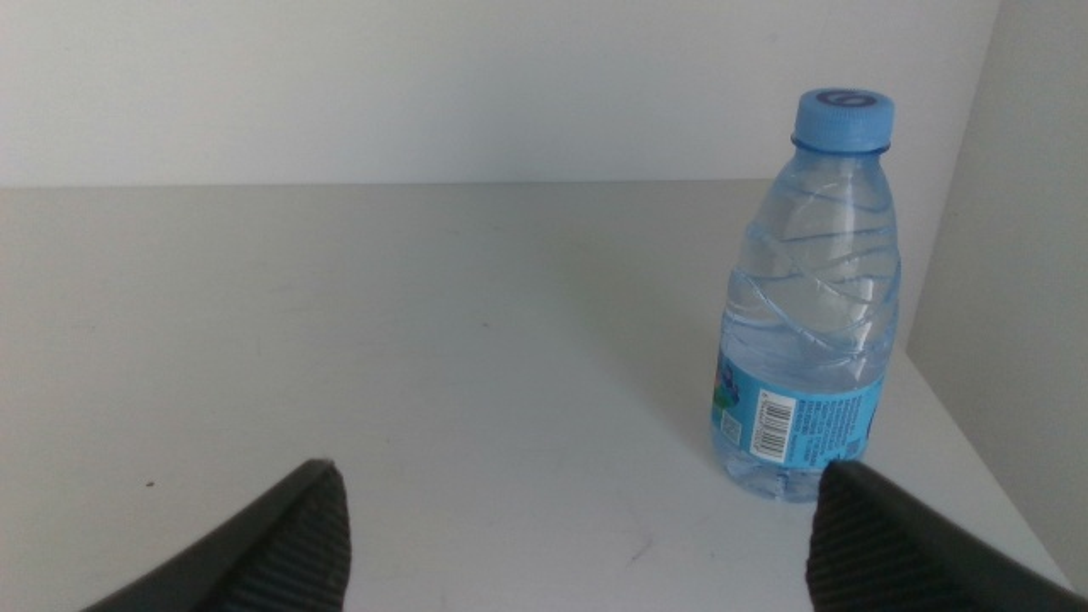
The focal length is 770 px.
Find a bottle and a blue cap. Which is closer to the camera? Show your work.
Bottle: at (810, 317), depth ~ 27.4 cm
Blue cap: at (844, 116), depth ~ 24.6 cm
Compare the depths: 24.6 < 27.4
Closer to the camera: blue cap
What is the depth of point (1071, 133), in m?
0.480
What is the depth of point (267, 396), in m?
0.396
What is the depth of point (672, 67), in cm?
58.1
